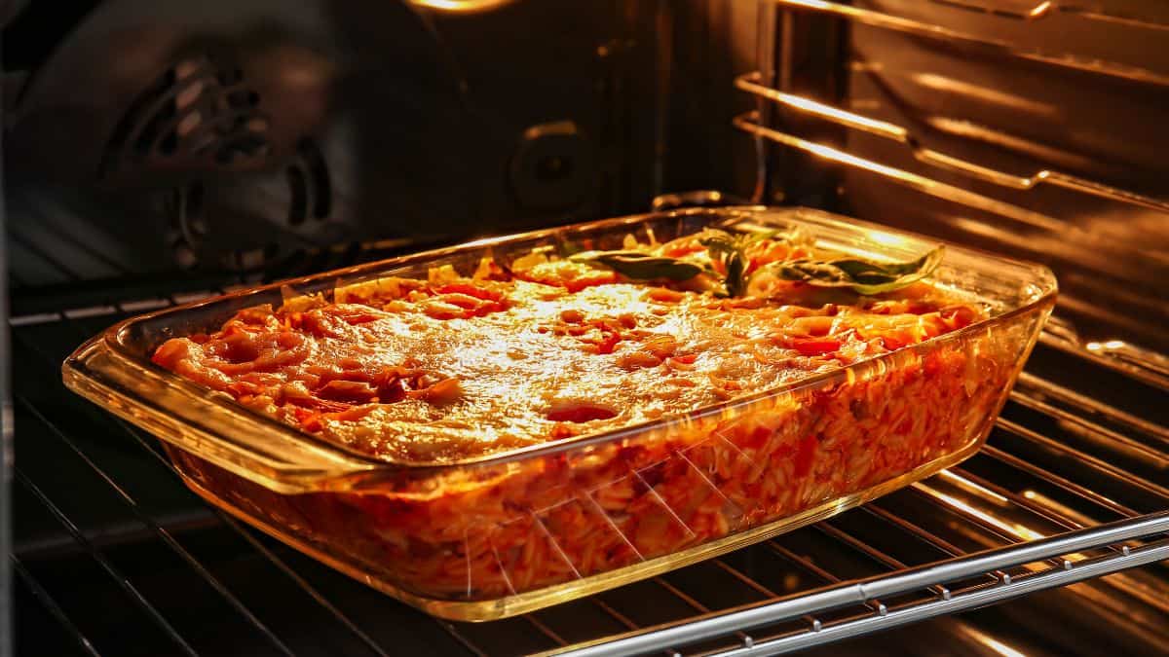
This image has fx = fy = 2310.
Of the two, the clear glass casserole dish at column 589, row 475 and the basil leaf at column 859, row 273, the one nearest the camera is the clear glass casserole dish.
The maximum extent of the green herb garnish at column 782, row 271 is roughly 0.151 m.
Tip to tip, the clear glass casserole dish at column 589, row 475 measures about 0.329 m.
